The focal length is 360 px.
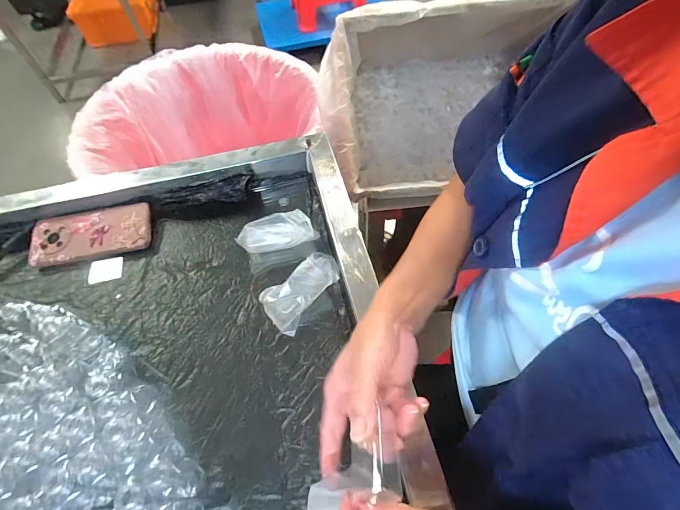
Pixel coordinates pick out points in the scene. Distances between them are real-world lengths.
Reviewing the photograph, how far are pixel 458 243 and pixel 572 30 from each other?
0.186 meters

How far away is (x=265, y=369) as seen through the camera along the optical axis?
42.6 centimetres

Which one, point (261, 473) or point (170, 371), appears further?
point (170, 371)

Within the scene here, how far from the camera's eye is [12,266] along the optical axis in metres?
0.521

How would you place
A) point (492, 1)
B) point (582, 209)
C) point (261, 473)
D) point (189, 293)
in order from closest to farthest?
point (582, 209), point (261, 473), point (189, 293), point (492, 1)

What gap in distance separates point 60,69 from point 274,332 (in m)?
2.254

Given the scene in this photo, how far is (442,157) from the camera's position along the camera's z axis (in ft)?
2.990

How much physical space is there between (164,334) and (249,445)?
0.581 feet

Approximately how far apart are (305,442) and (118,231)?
39.5 cm

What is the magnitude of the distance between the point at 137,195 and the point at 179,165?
2.98 inches

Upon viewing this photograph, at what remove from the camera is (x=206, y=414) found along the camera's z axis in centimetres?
40.1

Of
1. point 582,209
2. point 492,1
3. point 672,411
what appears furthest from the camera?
point 492,1

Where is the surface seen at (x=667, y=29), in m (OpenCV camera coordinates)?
(0.157, -0.108, 0.171)

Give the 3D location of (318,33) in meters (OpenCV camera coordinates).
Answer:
(-0.125, -1.297, 2.092)

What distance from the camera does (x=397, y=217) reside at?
0.767 meters

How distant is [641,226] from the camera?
190 mm

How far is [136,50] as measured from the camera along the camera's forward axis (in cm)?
221.5

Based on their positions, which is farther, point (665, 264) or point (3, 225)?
point (3, 225)

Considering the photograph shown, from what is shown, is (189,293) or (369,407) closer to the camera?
(369,407)

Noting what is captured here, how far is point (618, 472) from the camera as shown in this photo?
18.2cm

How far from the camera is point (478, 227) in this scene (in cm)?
30.9

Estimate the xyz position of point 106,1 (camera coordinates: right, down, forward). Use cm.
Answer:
(-136.3, -147.9, 207.9)

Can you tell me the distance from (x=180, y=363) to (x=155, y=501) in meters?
0.141
